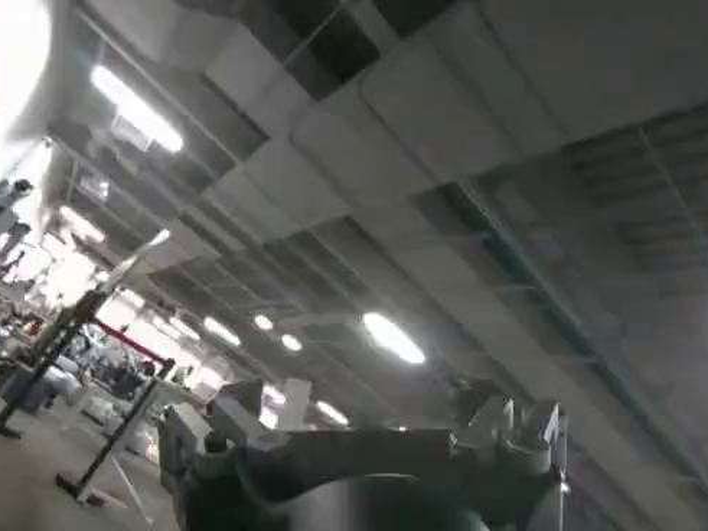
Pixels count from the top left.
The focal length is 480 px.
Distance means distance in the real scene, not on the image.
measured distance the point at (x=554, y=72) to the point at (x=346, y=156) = 2.06 metres
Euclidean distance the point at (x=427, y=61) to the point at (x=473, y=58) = 0.33 metres
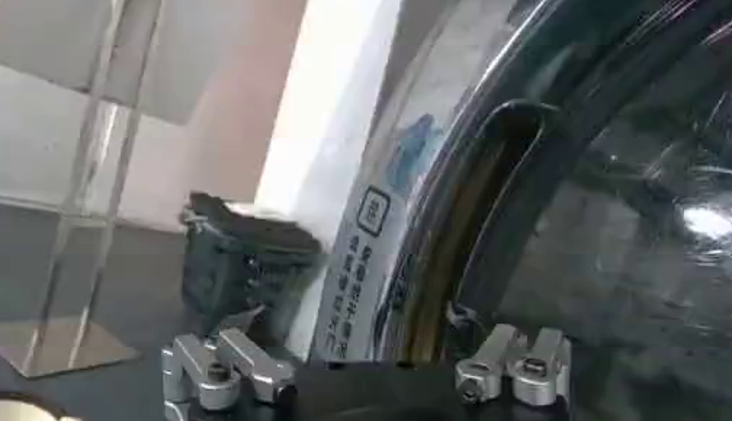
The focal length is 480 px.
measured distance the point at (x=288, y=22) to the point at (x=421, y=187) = 2.21 metres
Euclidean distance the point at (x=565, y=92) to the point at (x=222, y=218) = 1.47 metres
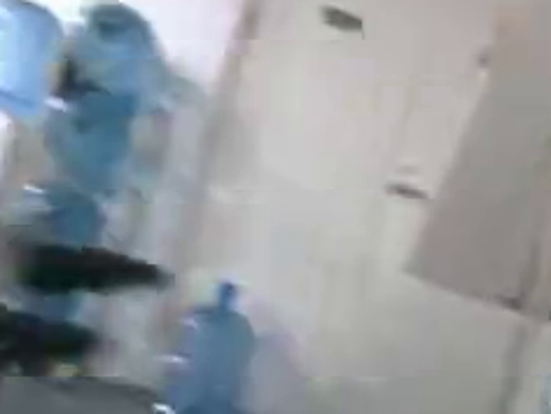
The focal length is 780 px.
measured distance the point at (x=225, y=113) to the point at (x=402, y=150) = 0.74 metres
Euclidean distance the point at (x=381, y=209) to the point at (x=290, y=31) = 0.82 metres
